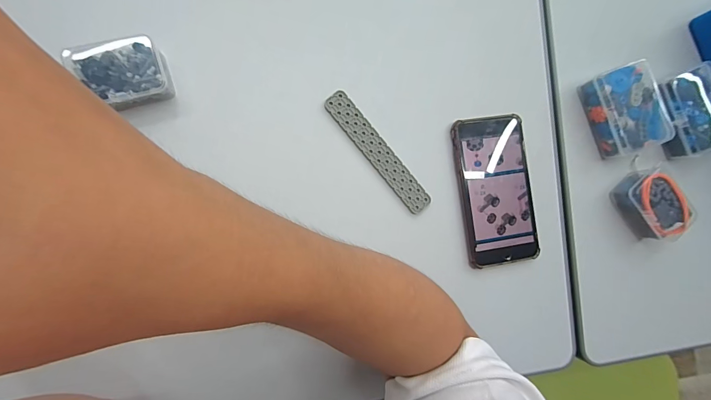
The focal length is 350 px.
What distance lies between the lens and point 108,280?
75 millimetres

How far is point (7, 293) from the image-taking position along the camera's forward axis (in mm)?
63

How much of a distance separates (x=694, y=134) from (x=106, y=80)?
0.594m

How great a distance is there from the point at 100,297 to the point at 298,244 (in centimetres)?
6.7

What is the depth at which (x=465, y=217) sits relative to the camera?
0.380 m

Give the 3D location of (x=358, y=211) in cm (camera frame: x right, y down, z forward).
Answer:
(0.4, 1.2, 37.1)

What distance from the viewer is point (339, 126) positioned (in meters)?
0.361

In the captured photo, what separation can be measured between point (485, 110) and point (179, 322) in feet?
1.192

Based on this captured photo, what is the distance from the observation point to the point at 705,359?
1078mm

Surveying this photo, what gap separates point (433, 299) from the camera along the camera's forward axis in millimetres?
231

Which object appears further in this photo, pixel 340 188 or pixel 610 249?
pixel 610 249

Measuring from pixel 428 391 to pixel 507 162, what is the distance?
248 mm

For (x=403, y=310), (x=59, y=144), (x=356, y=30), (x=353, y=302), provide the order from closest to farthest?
(x=59, y=144) < (x=353, y=302) < (x=403, y=310) < (x=356, y=30)

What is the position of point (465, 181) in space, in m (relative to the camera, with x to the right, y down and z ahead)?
(0.117, -0.020, 0.375)

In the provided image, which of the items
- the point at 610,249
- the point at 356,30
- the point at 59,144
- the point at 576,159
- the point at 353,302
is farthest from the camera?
the point at 610,249

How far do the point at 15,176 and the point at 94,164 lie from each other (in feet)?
0.042

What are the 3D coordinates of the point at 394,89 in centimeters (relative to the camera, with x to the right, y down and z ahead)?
(4.1, -11.6, 37.1)

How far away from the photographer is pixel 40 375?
0.322 metres

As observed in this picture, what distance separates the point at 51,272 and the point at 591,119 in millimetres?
479

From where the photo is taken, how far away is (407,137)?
372mm

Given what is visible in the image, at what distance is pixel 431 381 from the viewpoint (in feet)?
0.810

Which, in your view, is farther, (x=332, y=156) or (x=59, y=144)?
(x=332, y=156)

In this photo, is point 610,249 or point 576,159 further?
point 610,249
